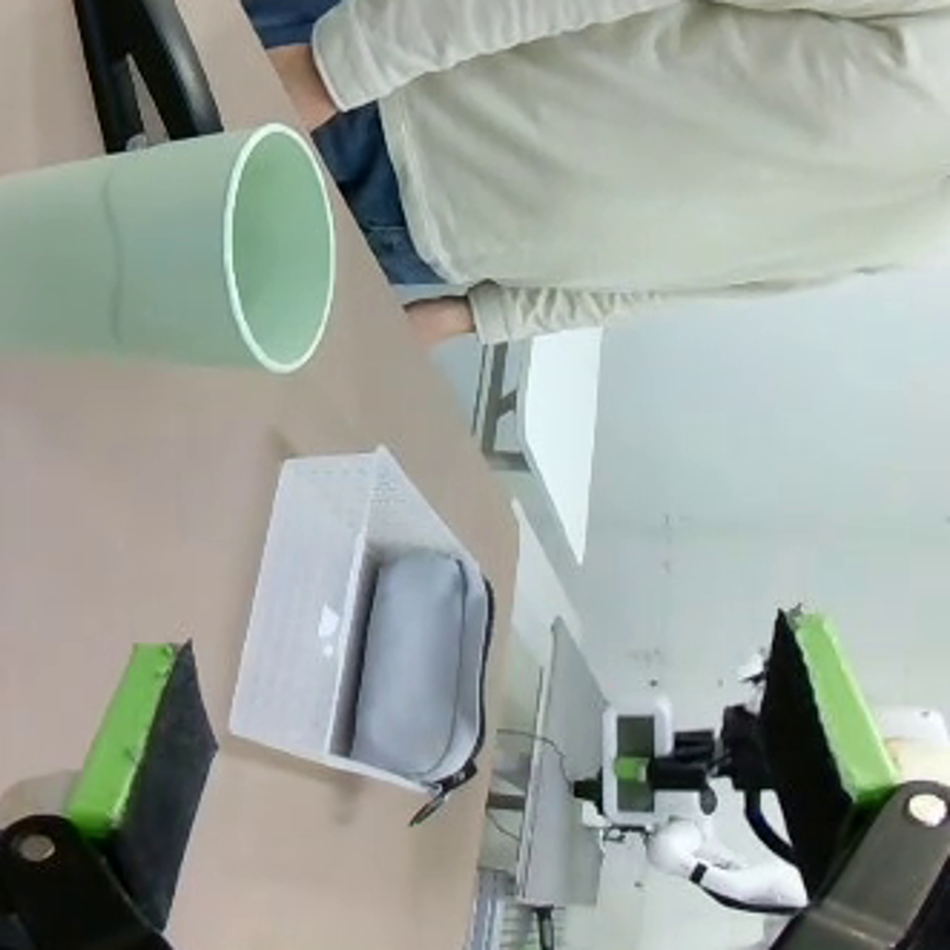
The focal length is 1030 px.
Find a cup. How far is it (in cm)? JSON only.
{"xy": [124, 254], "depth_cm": 33.4}
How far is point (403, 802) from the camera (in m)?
0.95
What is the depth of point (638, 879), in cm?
345.9
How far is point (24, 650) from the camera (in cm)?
45.1
